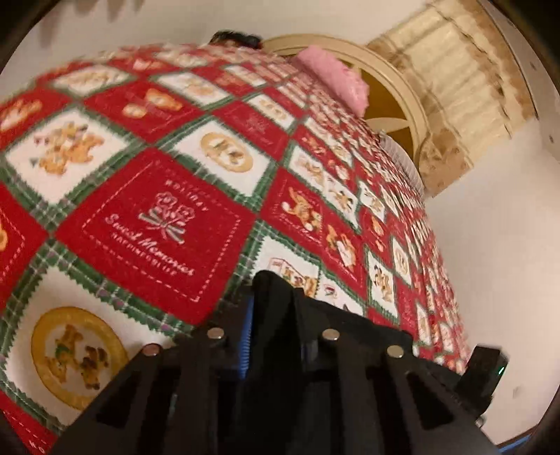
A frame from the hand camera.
1. Depth order question: does the blanket @ (157, 209) come after the spot at pixel (244, 305) going away from the camera? (yes/no)
Yes.
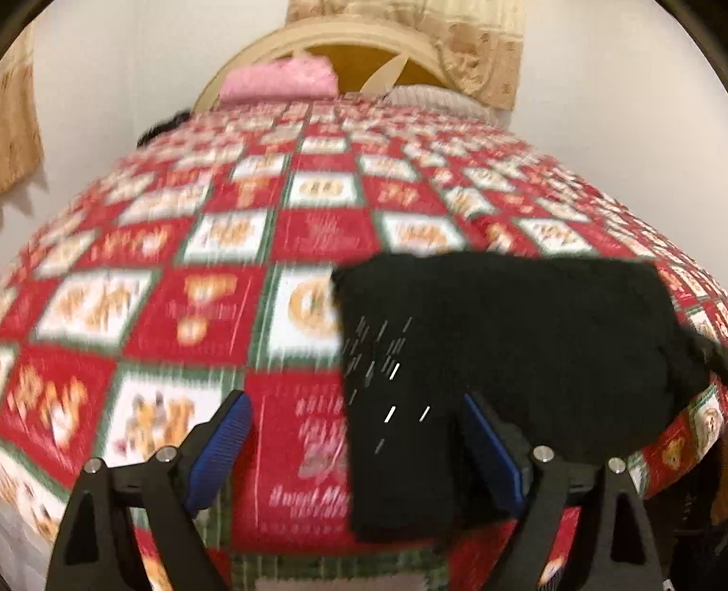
2. Depth order question: does the red patchwork bedspread @ (210, 304) come after the spot at pixel (134, 430) going away from the camera? (yes/no)
Yes.
